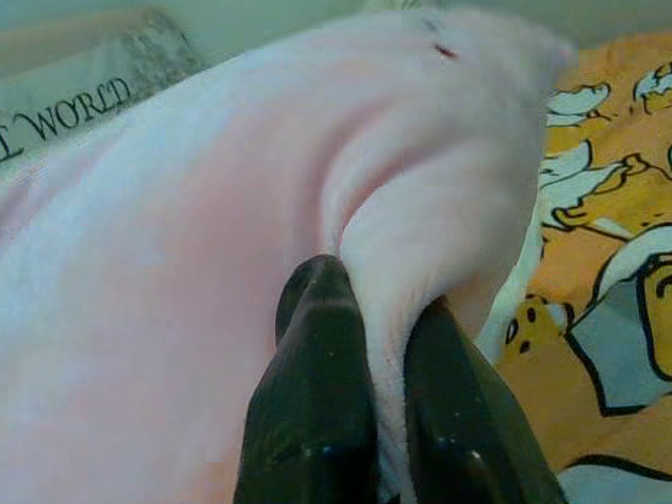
Query: Depth of the surface at column 305, row 283 from the viewer? Answer in m.
Result: 0.083
Query: Depth of the surface at column 310, row 268 from the viewer? Answer in m.
Result: 0.087
Query: Depth of the surface at column 374, row 207 from the viewer? Answer in m.
Result: 0.100
Query: Depth of the surface at column 670, row 408 from the viewer? Answer in m.
Result: 0.306
Query: Depth of the surface at column 129, row 47 from the viewer? Answer in m.
Result: 1.118
